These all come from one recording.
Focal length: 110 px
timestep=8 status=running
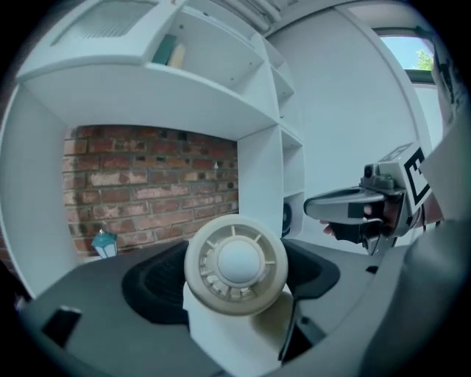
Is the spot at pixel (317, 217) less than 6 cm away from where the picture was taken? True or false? false
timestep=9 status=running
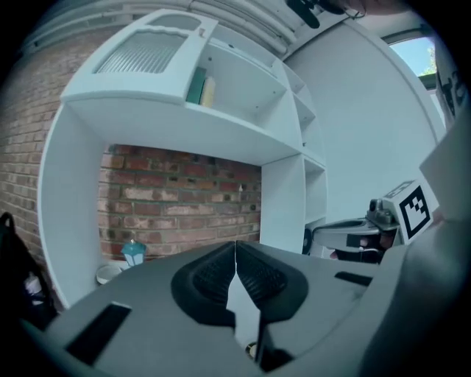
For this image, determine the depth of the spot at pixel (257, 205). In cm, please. 68 cm
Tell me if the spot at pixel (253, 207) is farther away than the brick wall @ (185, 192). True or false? true
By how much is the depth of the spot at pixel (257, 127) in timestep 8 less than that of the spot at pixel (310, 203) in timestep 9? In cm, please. 18 cm
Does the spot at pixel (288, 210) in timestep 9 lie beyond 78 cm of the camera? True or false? false
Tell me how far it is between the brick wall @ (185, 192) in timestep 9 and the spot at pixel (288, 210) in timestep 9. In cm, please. 45 cm
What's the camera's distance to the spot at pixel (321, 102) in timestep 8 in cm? 47 cm
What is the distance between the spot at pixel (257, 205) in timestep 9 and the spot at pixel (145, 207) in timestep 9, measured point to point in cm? 59 cm
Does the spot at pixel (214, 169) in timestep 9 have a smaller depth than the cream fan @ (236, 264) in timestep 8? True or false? false
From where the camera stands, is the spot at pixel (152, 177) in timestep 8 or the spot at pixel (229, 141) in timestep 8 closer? the spot at pixel (152, 177) in timestep 8
